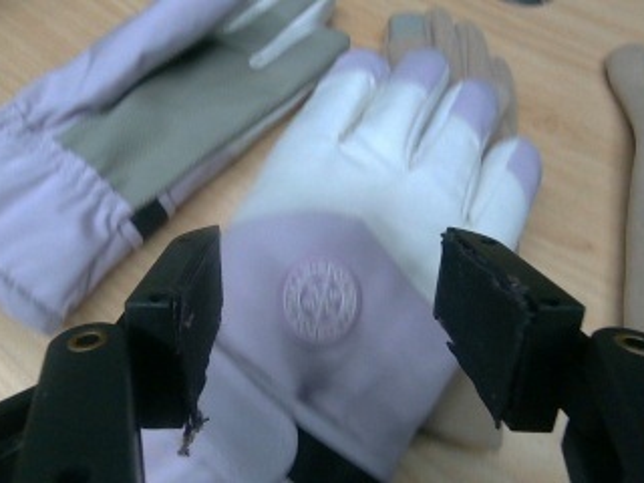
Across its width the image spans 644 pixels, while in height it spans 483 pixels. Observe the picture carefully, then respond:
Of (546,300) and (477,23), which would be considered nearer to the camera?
(546,300)

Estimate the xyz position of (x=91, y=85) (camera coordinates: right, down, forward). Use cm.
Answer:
(-10.5, -7.1, 19.1)

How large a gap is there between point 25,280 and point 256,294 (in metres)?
0.089

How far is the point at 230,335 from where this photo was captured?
5.85 inches

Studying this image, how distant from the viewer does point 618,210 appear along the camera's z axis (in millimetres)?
225

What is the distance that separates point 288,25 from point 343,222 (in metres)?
0.148

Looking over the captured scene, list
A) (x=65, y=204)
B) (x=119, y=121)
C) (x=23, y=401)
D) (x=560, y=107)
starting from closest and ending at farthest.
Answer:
(x=23, y=401) → (x=65, y=204) → (x=119, y=121) → (x=560, y=107)

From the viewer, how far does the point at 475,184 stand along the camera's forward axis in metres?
0.180

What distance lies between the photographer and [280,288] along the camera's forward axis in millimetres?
151

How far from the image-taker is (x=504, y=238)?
173 millimetres

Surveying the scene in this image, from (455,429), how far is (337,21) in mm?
241

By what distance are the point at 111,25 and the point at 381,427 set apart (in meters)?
0.278

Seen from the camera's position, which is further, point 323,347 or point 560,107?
point 560,107

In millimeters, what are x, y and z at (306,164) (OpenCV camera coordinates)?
(-6, -31, 174)

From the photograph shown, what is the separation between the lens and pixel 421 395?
0.149 meters

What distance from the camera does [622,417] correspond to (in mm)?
55

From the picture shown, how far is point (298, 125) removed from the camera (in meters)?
0.193

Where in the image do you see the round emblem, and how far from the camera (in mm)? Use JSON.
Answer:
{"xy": [320, 296], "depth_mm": 150}
